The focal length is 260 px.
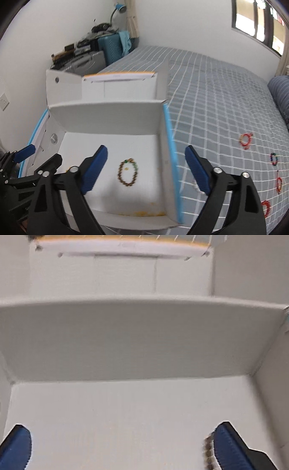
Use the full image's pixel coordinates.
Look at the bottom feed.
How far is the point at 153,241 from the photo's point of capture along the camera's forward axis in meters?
0.445

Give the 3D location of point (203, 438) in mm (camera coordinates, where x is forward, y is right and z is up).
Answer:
(274, 67, -95)

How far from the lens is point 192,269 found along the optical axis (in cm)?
46.7

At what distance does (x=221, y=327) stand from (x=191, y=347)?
1.61 inches

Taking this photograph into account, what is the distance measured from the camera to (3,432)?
0.801ft

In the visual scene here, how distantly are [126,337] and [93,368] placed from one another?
0.058 meters

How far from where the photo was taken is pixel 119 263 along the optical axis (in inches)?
17.32

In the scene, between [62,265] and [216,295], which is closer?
[62,265]

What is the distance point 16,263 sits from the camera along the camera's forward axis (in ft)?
1.065

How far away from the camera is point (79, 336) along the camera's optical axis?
0.255 meters

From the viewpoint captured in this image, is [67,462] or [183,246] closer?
[67,462]

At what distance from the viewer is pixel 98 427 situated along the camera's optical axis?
26.9 centimetres

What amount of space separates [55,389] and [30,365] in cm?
4.3

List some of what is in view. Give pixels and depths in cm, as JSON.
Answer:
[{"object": "white box", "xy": [132, 338], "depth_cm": 26.6}]

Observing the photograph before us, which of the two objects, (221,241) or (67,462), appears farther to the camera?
(221,241)

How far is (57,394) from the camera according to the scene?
28.9 centimetres

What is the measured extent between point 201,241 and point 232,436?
740 mm

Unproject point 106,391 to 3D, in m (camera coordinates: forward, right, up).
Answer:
(0.303, -0.045, -0.046)
